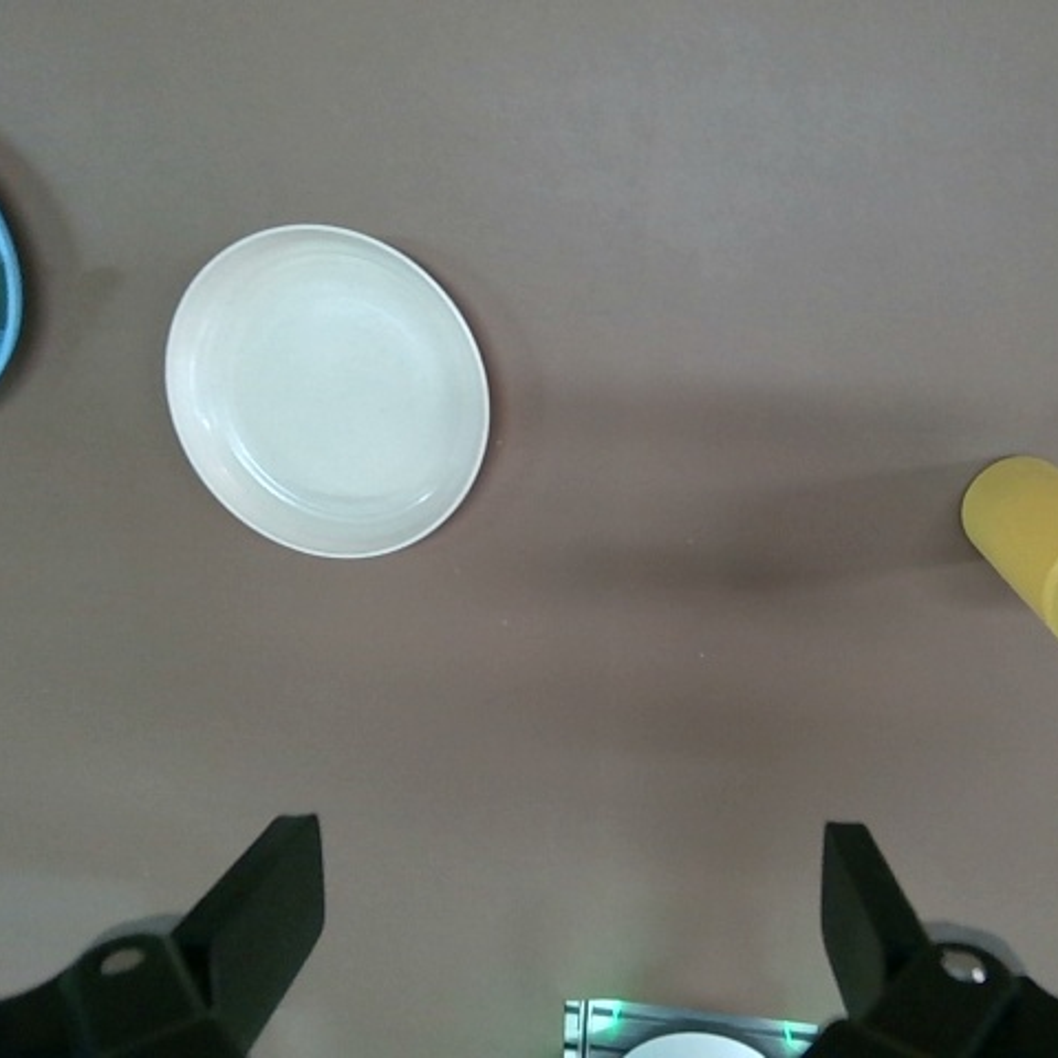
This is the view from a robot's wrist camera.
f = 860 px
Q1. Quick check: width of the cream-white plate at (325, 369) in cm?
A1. 19.9

